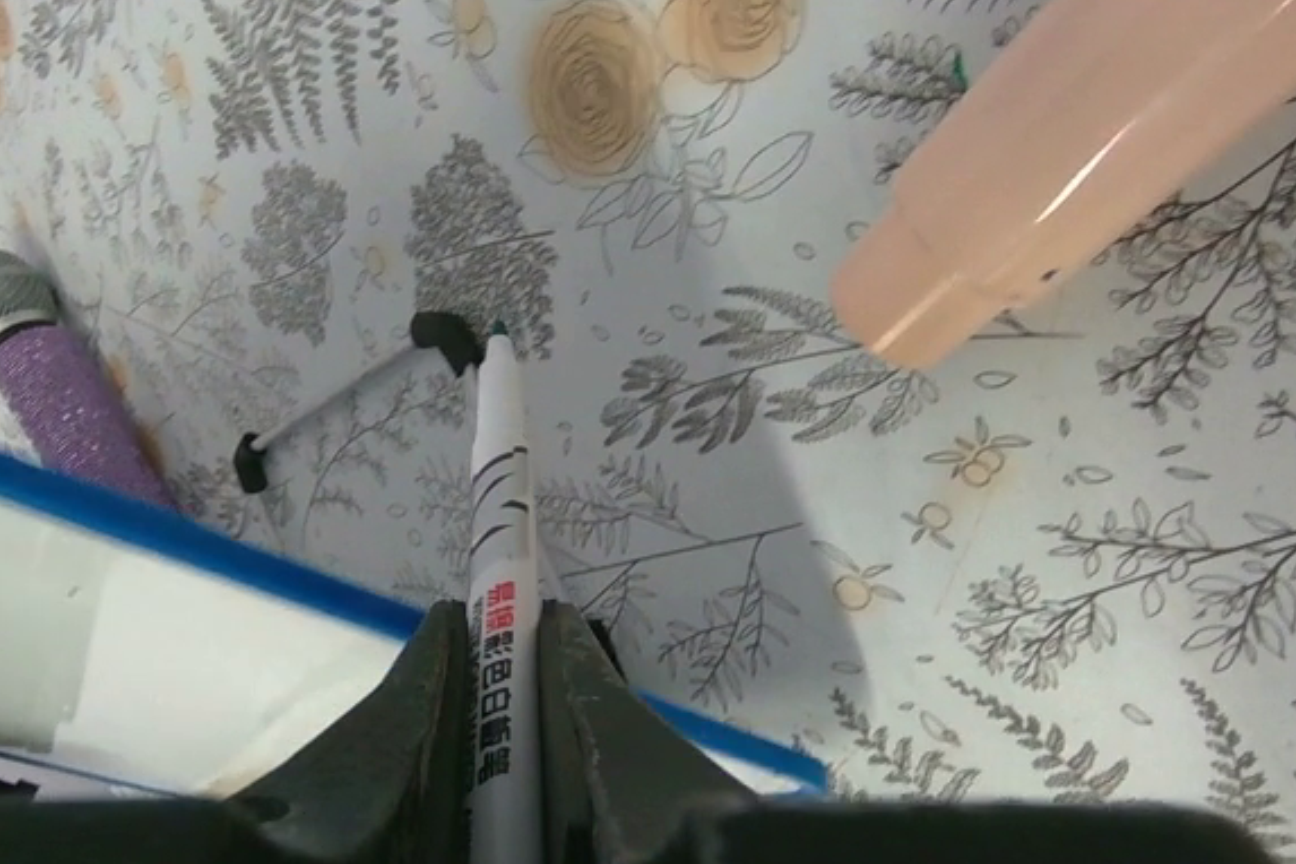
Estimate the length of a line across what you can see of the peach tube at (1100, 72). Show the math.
Physical size: about 3.1 cm
Edge pixels: (1045, 3), (1187, 180)
Size in the image = sqrt((1187 - 1045)^2 + (180 - 3)^2) = 227 px
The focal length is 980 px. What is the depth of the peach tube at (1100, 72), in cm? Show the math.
Distance from the camera = focal length * physical size / size in the image = 980 * 3.1 / 227 = 13.4 cm
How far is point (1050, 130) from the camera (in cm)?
13.4
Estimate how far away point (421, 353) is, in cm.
29.3
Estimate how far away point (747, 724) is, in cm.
24.8
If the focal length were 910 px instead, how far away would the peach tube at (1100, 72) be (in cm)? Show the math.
Distance from the camera = focal length * physical size / size in the image = 910 * 3.1 / 227 = 12.4 cm
